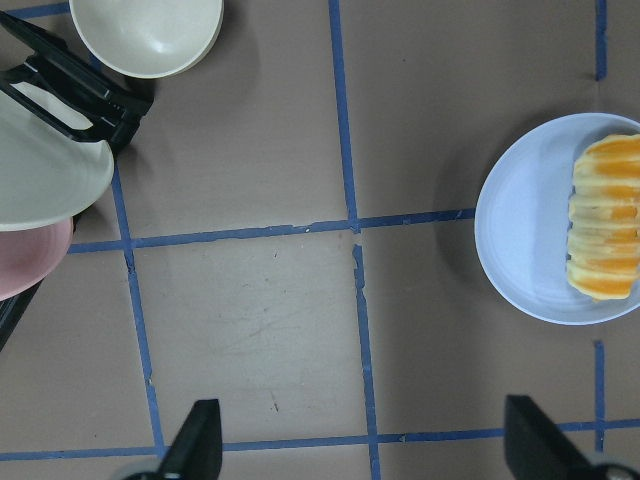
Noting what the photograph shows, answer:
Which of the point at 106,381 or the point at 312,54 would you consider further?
the point at 106,381

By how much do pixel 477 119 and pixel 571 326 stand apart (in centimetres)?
23.9

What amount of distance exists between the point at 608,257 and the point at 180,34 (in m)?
0.453

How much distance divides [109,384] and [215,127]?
316mm

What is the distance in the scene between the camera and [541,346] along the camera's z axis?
0.498 meters

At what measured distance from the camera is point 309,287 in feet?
1.636

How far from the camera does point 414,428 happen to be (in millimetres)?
522

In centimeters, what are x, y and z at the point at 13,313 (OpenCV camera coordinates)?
(-33.9, 8.0, 50.1)

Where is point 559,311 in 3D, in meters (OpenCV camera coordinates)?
(0.235, 0.074, 0.476)

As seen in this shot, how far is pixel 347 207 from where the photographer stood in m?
0.480

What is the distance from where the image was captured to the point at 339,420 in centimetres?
52.5

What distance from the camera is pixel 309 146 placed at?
1.544 ft

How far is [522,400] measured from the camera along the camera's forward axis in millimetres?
133

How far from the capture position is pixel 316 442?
531 millimetres

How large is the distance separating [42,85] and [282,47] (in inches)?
9.20

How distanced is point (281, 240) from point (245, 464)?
0.884 ft

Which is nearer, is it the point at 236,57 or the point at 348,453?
the point at 236,57

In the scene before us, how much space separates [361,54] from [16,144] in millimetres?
330

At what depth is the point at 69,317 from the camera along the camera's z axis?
0.520 meters

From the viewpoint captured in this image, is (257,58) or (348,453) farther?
(348,453)

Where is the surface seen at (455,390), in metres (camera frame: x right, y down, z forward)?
(0.139, 0.166, 0.512)
